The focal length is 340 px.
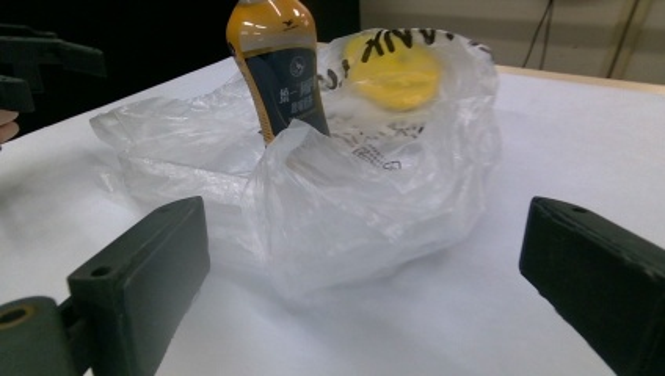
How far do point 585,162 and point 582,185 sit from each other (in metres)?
0.031

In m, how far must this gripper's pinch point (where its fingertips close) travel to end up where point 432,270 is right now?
0.112

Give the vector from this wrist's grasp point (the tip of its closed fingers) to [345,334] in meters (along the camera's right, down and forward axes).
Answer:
(-0.002, 0.071, 0.066)

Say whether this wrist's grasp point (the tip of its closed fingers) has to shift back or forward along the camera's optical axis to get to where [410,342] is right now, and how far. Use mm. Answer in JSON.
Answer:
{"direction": "forward", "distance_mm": 58}

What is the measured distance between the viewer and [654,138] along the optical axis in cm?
26.9

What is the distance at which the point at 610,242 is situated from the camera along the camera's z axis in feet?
0.218

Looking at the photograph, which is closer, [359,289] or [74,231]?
[359,289]

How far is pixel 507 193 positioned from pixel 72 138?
51.2 centimetres

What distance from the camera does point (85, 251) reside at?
0.262 meters

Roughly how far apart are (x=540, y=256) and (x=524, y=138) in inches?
9.81

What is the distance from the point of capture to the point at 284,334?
184mm

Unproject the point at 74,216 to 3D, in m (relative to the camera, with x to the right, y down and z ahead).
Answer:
(-0.230, 0.026, 0.303)

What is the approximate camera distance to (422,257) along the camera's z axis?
8.30 inches

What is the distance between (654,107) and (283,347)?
0.372m

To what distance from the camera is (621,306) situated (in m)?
0.064

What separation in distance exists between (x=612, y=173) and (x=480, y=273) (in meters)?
0.141

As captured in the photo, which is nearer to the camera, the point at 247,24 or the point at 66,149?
the point at 247,24

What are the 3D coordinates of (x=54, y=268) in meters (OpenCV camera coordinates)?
(-0.208, 0.061, 0.253)

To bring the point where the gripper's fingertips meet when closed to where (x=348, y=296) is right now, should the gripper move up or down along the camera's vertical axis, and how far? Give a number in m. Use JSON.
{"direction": "down", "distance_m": 0.057}

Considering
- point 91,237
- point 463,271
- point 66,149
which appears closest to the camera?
point 463,271

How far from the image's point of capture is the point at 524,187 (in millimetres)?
247

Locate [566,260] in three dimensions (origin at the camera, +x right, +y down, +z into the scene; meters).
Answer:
(0.052, 0.016, 0.075)

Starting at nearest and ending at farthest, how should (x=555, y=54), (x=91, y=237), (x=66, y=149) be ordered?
(x=91, y=237) < (x=66, y=149) < (x=555, y=54)

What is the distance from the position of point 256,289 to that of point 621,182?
25.9 cm

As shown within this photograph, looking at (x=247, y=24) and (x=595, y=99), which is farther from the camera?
(x=595, y=99)

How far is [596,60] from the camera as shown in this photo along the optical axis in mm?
1236

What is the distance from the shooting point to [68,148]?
0.422 metres
